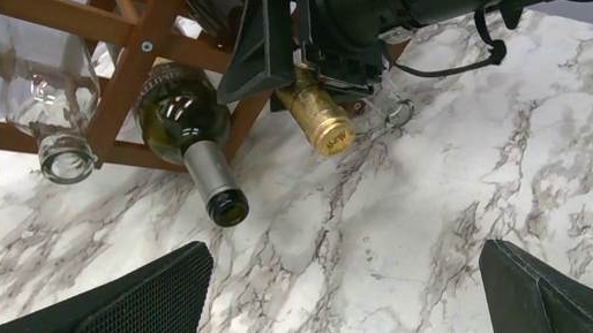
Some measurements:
Q: In the approach direction, what's the distance between the fingertips and the dark green bottle at (x=187, y=127)? Measure in millimetres.
A: 206
Q: Which side of the fingers is the dark green bottle at (x=187, y=127) on, and how far over? Measure in millimetres.
A: left by 132
